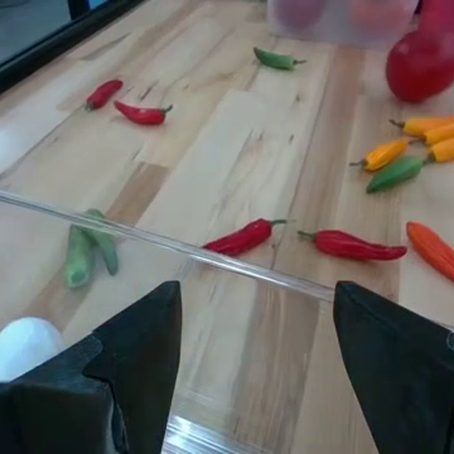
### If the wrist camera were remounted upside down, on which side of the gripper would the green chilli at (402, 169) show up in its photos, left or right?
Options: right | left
left

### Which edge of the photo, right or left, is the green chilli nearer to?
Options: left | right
right

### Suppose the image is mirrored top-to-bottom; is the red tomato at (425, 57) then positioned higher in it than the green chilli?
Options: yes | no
no

